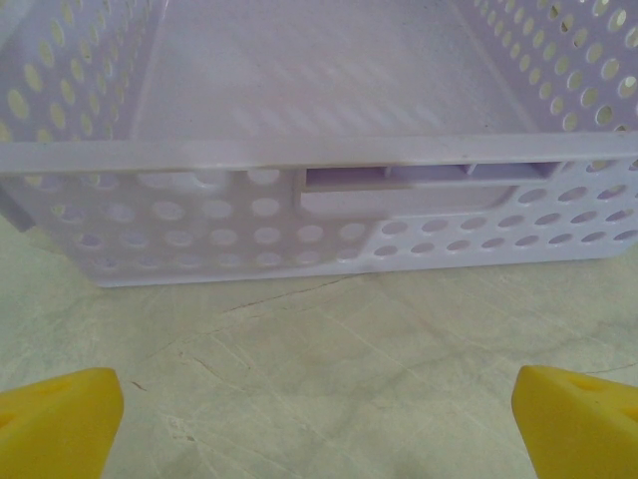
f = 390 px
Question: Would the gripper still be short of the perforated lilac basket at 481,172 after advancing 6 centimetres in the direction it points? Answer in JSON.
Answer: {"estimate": false}

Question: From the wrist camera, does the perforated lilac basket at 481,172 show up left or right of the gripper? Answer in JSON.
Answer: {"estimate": "right"}

